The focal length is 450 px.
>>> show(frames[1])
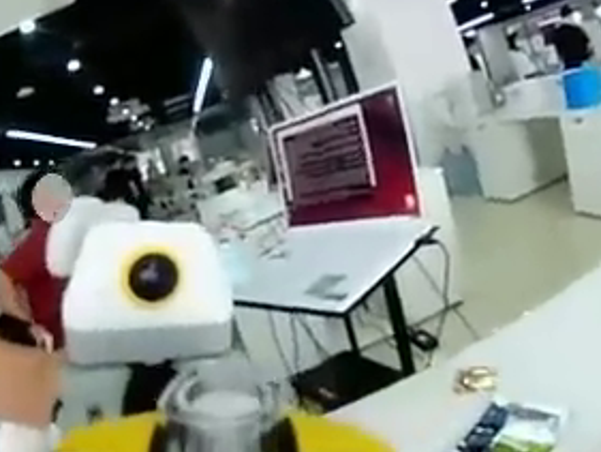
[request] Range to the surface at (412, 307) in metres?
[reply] About 2.26 m.
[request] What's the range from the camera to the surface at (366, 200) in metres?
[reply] About 0.80 m.
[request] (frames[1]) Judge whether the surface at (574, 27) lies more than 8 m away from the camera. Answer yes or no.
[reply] No.
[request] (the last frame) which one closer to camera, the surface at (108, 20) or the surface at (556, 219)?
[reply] The surface at (556, 219).
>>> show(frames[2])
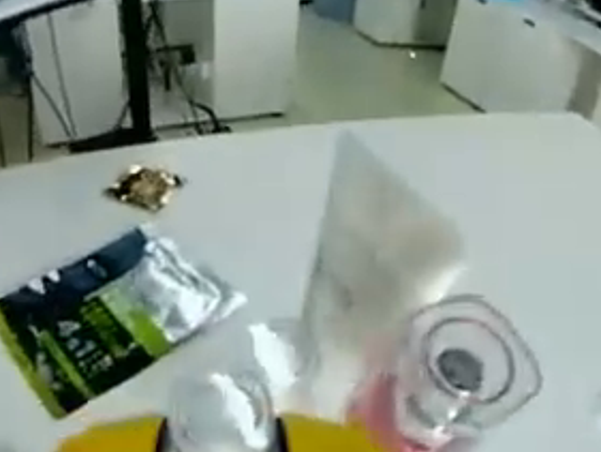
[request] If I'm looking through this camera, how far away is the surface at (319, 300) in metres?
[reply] About 0.16 m.
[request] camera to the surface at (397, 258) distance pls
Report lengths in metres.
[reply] About 0.12 m.
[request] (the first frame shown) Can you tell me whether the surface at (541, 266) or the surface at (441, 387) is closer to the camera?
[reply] The surface at (441, 387).
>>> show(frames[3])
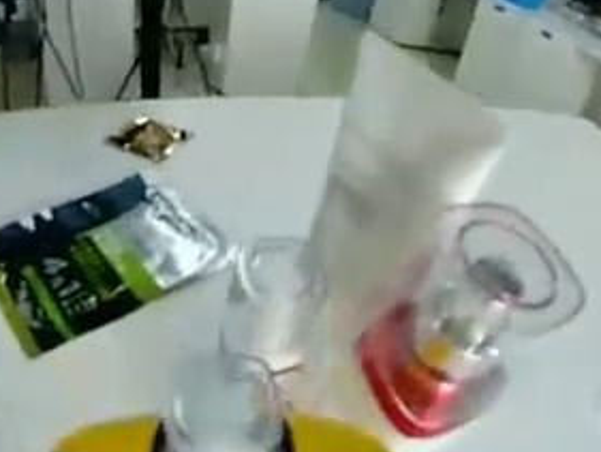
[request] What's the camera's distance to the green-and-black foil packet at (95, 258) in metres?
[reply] About 0.27 m.
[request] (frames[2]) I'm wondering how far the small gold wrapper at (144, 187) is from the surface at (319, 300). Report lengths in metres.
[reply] About 0.30 m.
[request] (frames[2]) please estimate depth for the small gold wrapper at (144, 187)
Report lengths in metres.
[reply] About 0.41 m.
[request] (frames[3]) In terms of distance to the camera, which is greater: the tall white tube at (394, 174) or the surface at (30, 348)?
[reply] The surface at (30, 348).
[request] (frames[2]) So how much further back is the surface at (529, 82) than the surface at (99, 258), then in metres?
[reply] About 1.97 m.
